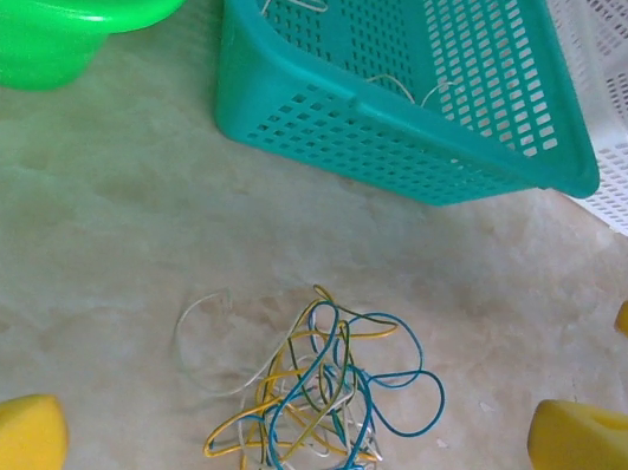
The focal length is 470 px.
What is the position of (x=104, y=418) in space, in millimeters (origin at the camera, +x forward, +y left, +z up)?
(194, 91, -80)

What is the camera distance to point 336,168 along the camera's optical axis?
0.311 metres

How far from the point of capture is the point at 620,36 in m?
0.577

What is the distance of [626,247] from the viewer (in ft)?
1.783

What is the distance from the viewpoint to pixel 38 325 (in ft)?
0.634

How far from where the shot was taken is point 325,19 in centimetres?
38.4

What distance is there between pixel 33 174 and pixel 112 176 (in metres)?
0.037

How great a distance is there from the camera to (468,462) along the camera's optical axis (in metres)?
0.295

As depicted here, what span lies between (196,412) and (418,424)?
0.465 feet

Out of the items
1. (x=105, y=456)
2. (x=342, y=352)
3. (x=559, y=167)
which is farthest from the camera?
(x=559, y=167)

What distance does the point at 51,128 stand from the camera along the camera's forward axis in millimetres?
229

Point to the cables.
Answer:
[319,413]

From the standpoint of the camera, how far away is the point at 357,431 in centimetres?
25.5

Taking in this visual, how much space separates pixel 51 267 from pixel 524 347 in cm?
33.9

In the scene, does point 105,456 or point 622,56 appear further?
point 622,56

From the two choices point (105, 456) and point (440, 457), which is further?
point (440, 457)

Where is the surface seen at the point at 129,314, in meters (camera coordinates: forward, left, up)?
(0.216, 0.088, -0.038)

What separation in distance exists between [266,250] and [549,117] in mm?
221
